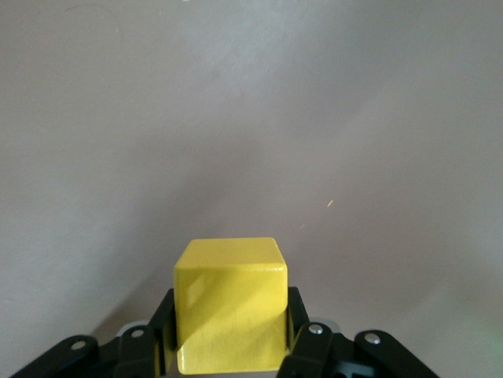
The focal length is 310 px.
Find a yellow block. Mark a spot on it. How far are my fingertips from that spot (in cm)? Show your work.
Where the fingertips would meet: at (233, 301), depth ≈ 16.4 cm
Yellow block: at (231, 281), depth ≈ 12.6 cm
Forward = object depth − fingertip depth = 12.6 − 16.4 = -3.8 cm
Right of the fingertips ≈ 0.2 cm
Down from the fingertips ≈ -2.2 cm
Straight-line distance = √(forward² + right² + down²) = √((-3.8)² + 0.2² + (-2.2)²) = 4.4 cm
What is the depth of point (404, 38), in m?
0.33
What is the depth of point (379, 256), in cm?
39.9
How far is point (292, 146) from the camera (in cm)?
34.6
